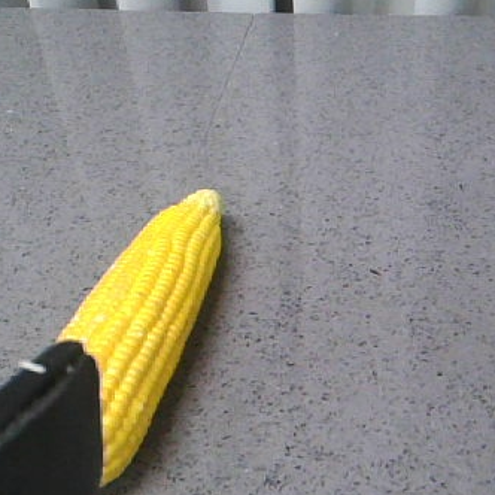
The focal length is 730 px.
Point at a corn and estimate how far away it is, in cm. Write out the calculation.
Location: (134, 319)
Edges: (82, 304), (182, 349)
Apparent span = sqrt((182 - 82)**2 + (349 - 304)**2) = 110 px
True span ~ 4.8 cm
Distance = focal length * true span / apparent span = 730 * 4.8 / 110 = 31.9 cm
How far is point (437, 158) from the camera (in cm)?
48.5
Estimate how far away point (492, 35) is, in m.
0.636
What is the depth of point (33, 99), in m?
0.566
